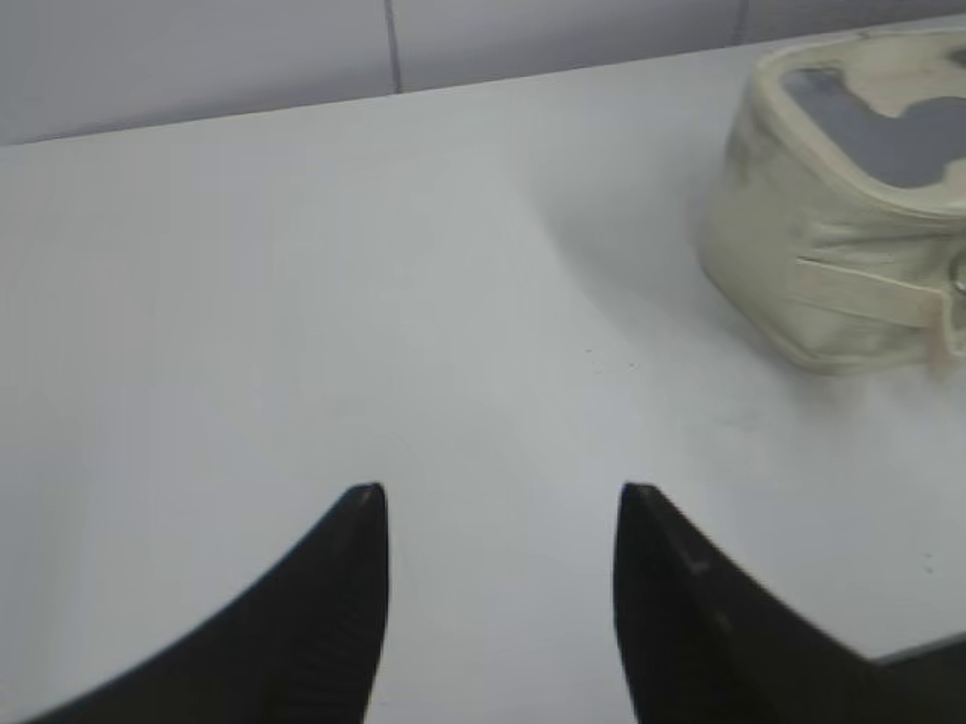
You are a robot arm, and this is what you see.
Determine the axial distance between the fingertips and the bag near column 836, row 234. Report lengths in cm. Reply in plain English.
Counting only the direction the gripper points, the bag near column 836, row 234 is ahead of the jaw tips by 26.7 centimeters.
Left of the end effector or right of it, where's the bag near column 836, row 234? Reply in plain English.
Relative to the gripper, the bag near column 836, row 234 is on the right.
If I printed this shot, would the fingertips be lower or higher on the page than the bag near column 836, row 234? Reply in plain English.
The fingertips are lower in the shot.
